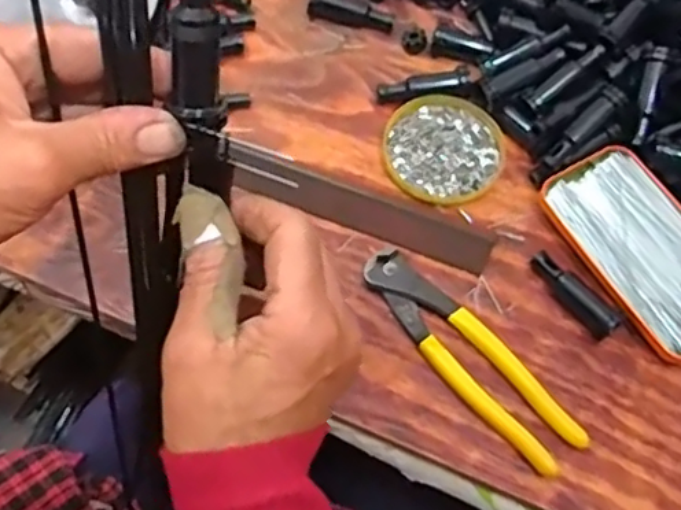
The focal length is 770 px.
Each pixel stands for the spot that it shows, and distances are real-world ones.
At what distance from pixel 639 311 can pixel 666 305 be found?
0.02 meters

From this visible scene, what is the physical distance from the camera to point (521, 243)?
52.2 centimetres

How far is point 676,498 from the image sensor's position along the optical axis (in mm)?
454

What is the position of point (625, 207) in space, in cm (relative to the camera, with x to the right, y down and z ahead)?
(19.1, -3.2, 52.2)

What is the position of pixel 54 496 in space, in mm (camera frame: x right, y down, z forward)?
(-188, 159, 501)

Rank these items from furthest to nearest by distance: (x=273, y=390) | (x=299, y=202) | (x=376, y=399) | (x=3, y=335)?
(x=3, y=335), (x=299, y=202), (x=376, y=399), (x=273, y=390)

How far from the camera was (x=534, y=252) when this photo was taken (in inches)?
20.49

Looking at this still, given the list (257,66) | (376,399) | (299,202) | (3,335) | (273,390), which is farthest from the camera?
(3,335)

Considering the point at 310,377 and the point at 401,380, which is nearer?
the point at 310,377

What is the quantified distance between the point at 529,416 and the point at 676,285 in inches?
5.10

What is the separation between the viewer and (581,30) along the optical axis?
55.3 cm

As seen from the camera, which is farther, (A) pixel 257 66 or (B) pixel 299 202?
(A) pixel 257 66

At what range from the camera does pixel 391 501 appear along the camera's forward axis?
60.8cm

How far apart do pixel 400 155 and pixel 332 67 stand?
94mm

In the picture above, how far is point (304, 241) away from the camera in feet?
0.97

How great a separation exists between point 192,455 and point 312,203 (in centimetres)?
26.2

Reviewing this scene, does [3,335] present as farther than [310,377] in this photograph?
Yes

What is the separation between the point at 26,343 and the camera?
1109mm

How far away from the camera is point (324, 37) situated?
1.934 feet

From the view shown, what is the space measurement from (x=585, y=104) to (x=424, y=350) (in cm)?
20.4

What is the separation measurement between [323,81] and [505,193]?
0.521 feet

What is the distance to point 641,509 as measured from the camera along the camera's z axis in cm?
44.9

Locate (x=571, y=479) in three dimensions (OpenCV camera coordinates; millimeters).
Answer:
(134, 130, 450)
